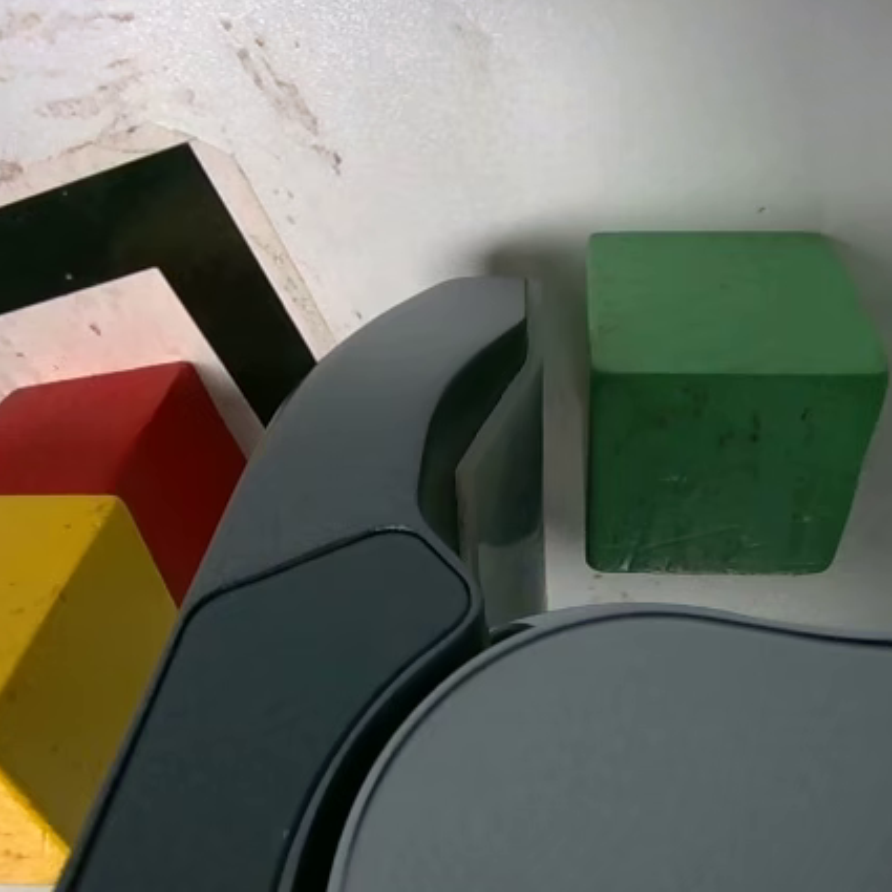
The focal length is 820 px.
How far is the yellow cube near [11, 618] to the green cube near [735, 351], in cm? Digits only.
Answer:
10.4
